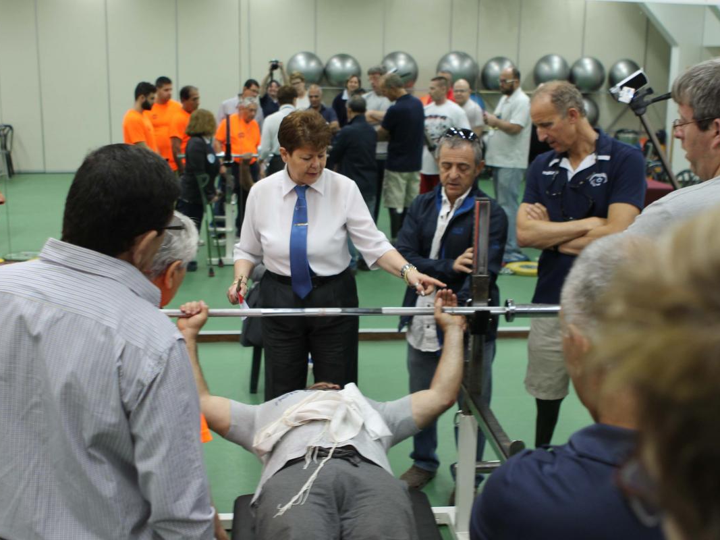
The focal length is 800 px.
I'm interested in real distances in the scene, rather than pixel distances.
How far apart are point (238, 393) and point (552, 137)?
228 centimetres

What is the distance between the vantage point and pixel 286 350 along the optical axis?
10.2 ft

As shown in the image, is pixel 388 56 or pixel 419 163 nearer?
pixel 419 163

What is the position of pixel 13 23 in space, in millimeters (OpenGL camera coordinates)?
(-2677, 1907, -6137)

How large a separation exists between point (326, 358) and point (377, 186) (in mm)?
5200

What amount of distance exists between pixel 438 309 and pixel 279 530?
0.86 metres

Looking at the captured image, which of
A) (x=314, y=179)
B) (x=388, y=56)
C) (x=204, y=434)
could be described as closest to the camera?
(x=204, y=434)

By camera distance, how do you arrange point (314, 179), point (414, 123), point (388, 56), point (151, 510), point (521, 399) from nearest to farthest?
1. point (151, 510)
2. point (314, 179)
3. point (521, 399)
4. point (414, 123)
5. point (388, 56)

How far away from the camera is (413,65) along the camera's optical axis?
895 centimetres

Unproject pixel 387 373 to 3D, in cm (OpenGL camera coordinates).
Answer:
(16, -60, -468)

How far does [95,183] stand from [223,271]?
18.6 ft

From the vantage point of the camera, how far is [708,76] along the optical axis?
76.4 inches

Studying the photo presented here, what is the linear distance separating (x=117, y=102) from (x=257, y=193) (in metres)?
4.65

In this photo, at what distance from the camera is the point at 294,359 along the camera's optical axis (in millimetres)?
3132

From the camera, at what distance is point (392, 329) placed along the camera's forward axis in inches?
214

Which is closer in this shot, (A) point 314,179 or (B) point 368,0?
(A) point 314,179

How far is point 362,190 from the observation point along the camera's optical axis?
706 cm

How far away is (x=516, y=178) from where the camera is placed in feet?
23.7

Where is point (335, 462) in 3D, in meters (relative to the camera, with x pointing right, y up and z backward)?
(-0.07, -0.54, -2.24)

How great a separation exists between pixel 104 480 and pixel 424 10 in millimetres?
6687

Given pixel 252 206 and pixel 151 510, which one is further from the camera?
pixel 252 206

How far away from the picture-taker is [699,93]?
1939mm

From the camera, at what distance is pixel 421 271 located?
3133 mm
